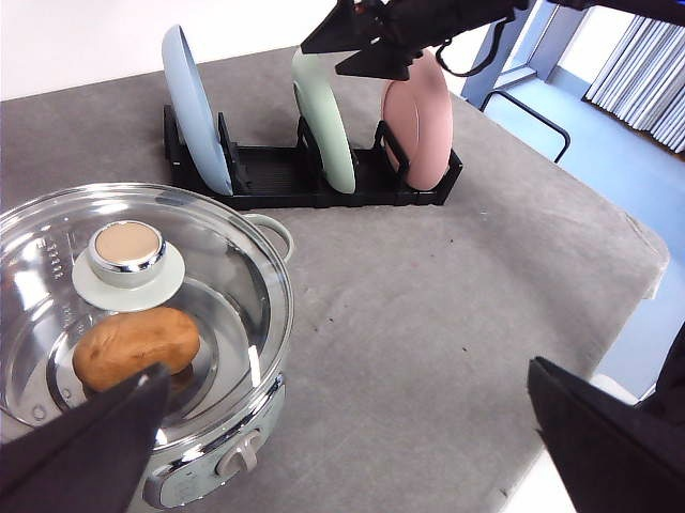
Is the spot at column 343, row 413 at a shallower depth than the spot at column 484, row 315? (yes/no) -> Yes
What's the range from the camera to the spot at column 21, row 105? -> It's 68.1 cm away.
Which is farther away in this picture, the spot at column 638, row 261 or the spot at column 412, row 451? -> The spot at column 638, row 261 is the more distant one.
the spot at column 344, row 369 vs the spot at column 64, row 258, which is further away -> The spot at column 344, row 369 is further.
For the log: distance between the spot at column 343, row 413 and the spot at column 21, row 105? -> Around 61.5 cm, point to point.
